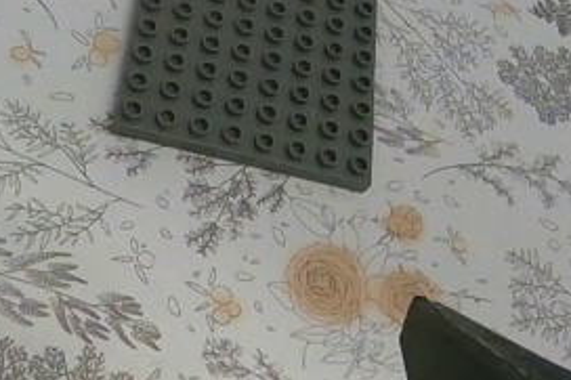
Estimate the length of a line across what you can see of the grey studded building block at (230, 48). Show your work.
True span ≈ 12.5 cm
Edge pixels: (133, 25), (372, 82)
Apparent span = √((372 − 133)² + (82 − 25)²) = 246 px
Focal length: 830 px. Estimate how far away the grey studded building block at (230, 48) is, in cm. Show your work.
Distance from the camera = focal length × true span ÷ apparent span = 830 × 12.5 ÷ 246 = 42.2 cm
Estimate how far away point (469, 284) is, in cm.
39.6
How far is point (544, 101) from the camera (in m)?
0.455
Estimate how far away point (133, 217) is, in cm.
37.0
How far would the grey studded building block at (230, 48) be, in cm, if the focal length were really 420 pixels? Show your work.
Distance from the camera = focal length × true span ÷ apparent span = 420 × 12.5 ÷ 246 = 21.3 cm
